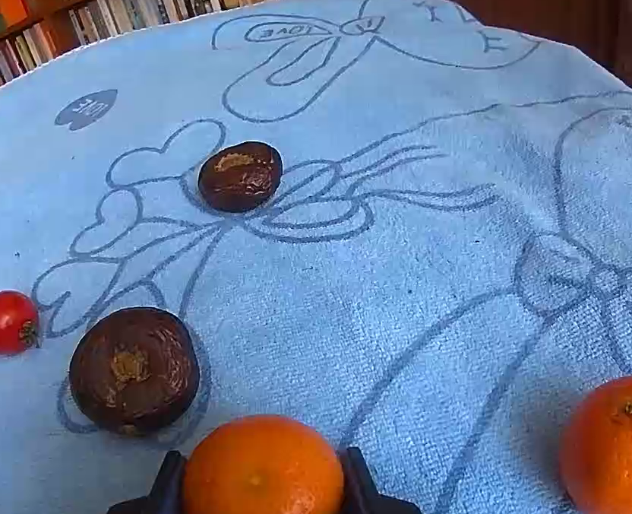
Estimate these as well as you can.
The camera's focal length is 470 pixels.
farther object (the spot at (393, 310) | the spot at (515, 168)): the spot at (515, 168)
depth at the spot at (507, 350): 14.0 centimetres
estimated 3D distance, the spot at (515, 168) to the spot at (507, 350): 10.3 centimetres
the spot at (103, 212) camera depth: 23.5 centimetres
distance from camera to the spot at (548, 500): 10.2 centimetres
